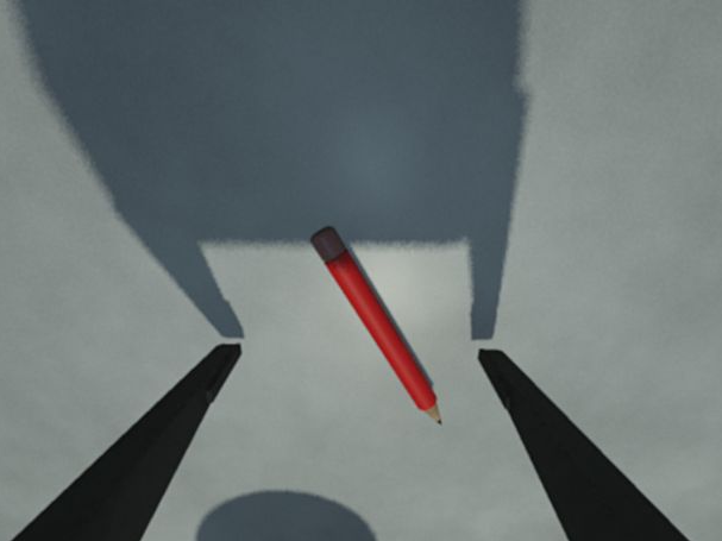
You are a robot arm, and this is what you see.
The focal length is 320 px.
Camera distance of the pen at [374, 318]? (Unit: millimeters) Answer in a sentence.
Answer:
From the lens, the pen at [374, 318] is about 99 mm away.
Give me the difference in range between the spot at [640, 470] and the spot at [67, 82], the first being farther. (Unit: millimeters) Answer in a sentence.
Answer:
Behind the spot at [67, 82], at a greater camera distance, sits the spot at [640, 470], by 58 mm.
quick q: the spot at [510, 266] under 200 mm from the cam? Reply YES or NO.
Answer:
YES
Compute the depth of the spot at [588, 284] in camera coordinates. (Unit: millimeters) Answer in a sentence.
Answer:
Looking through the camera, the spot at [588, 284] is about 104 mm away.
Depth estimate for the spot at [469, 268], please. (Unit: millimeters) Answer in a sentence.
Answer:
The z-distance from the camera to the spot at [469, 268] is 102 mm.
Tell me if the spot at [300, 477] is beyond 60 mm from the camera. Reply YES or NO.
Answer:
YES
